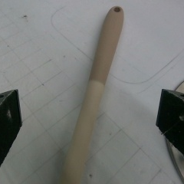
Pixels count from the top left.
### How far does the camera sit from the handle at column 97, row 84?
0.142 m

### For this photo, is the spot at column 109, row 161 or the spot at column 21, row 52 closer to the camera?
the spot at column 109, row 161

### The spot at column 98, row 48 from the spot at column 102, row 122, distance?
0.074 m

### Could you figure out which of the spot at column 98, row 48 and the spot at column 172, row 132 is farther away?
the spot at column 98, row 48

### For my depth test, please say which of the spot at column 50, row 166 and the spot at column 102, row 122 is the farther object.
the spot at column 102, row 122

### Please verify whether the lens is less than 0.3 m from the spot at column 96, row 160.
yes

### How far is the spot at column 96, row 160 away from the handle at column 97, row 84?
0.060 m

